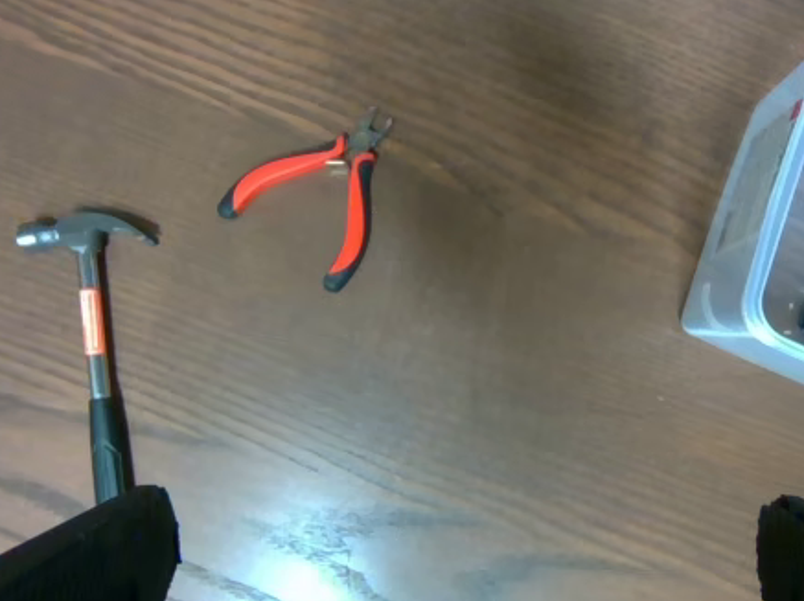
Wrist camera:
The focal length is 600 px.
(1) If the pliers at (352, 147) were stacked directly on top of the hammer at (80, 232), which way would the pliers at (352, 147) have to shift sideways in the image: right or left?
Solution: left
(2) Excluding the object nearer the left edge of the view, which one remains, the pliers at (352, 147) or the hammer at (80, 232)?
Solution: the pliers
